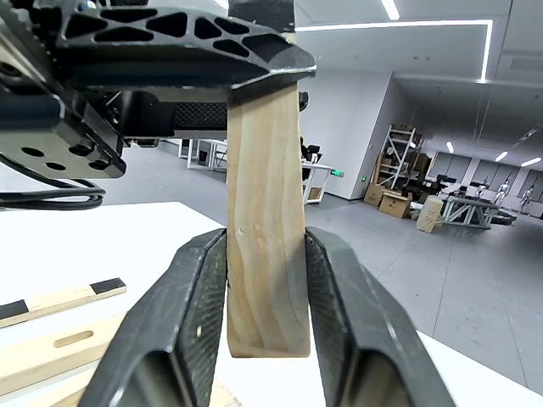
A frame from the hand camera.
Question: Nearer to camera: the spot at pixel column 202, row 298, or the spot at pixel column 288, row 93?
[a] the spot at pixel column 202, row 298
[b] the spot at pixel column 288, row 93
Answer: a

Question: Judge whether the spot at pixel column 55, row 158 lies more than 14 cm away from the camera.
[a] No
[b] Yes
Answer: a

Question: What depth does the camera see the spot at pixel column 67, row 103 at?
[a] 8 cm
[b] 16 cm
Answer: a

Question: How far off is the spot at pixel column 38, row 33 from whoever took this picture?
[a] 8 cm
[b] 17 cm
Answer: a

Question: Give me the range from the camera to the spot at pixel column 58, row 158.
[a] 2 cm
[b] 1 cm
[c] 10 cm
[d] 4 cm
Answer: c

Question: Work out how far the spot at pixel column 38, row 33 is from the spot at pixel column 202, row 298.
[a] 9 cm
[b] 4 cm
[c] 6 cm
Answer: a

